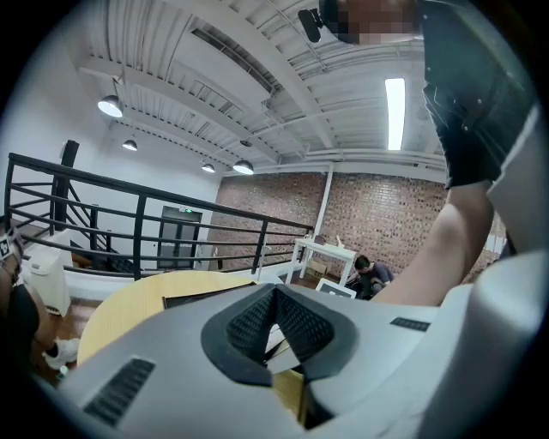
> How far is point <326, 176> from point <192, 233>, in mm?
8927
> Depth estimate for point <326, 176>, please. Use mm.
4082
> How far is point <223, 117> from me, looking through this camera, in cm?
311.5
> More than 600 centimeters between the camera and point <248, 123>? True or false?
false
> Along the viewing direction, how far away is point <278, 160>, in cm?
534.4
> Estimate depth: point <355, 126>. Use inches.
99.9
